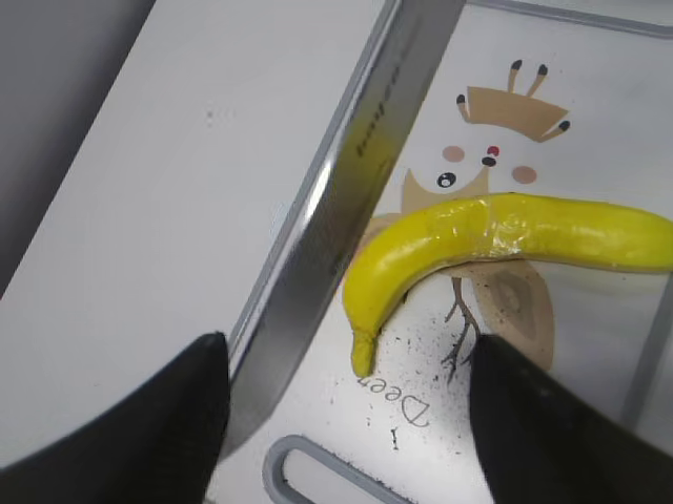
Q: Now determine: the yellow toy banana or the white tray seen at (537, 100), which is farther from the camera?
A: The white tray.
